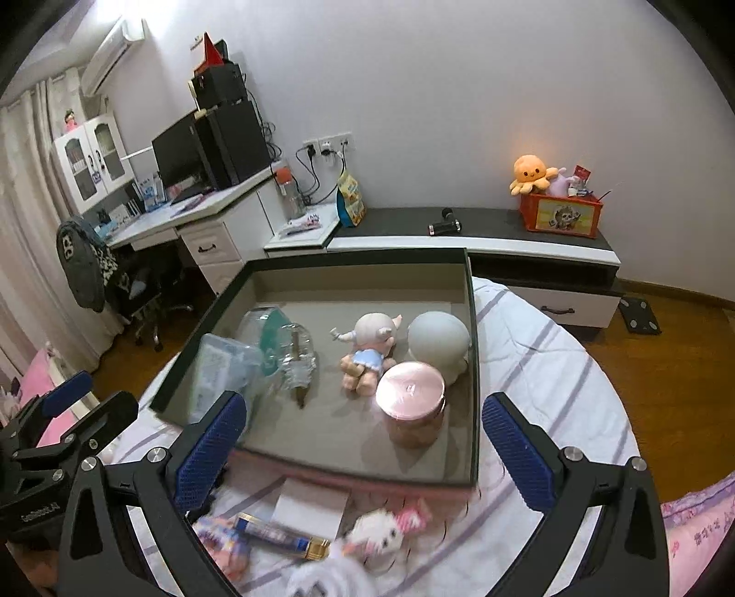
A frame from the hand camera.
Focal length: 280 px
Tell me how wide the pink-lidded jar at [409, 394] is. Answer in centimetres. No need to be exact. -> approximately 4cm
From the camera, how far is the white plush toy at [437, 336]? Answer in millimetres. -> approximately 193mm
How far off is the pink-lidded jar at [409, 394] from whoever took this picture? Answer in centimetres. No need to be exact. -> approximately 17cm
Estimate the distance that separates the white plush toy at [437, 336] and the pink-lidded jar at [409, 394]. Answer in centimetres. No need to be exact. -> approximately 5cm
